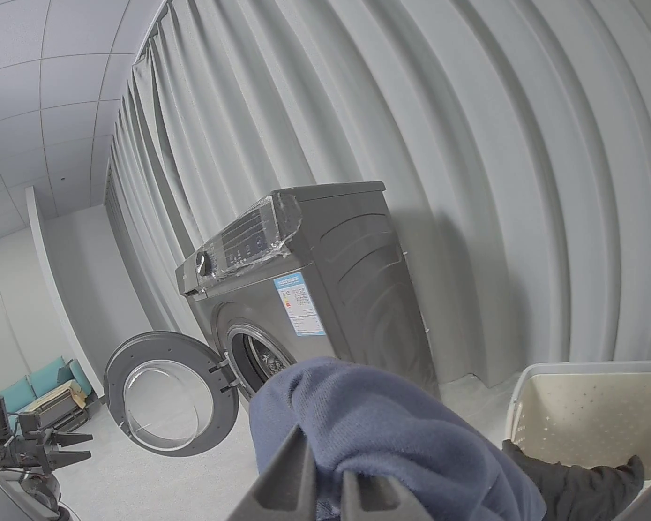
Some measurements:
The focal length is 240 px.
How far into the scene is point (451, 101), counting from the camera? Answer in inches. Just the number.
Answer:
25.5
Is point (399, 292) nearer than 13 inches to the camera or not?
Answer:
no
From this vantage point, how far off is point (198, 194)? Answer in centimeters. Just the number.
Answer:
143.7
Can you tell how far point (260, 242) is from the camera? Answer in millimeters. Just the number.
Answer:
391
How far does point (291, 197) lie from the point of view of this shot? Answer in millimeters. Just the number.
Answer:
370
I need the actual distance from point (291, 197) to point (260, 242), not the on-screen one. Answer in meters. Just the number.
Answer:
0.089
